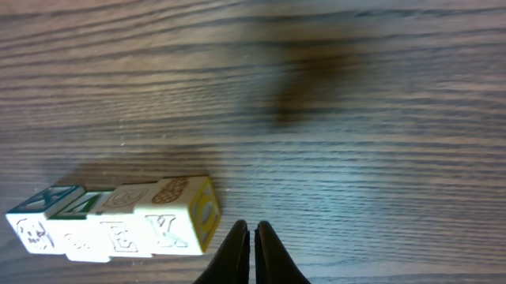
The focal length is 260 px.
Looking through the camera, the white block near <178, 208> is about five inches away.
